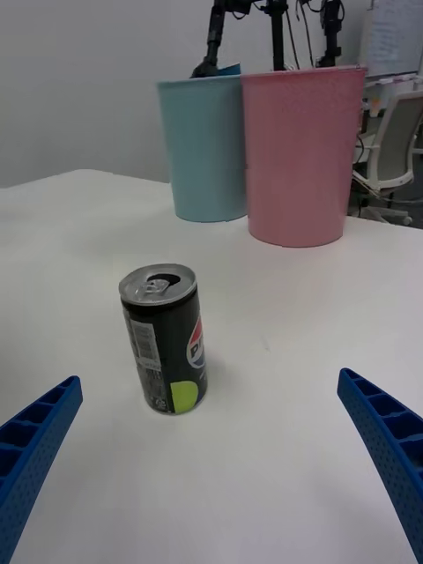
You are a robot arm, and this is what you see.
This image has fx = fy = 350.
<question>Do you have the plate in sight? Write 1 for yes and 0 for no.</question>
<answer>0</answer>
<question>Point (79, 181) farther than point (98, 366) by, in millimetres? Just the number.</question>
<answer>624</answer>
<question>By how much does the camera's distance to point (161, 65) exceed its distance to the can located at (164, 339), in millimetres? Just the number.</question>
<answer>1608</answer>
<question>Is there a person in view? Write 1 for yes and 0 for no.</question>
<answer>0</answer>
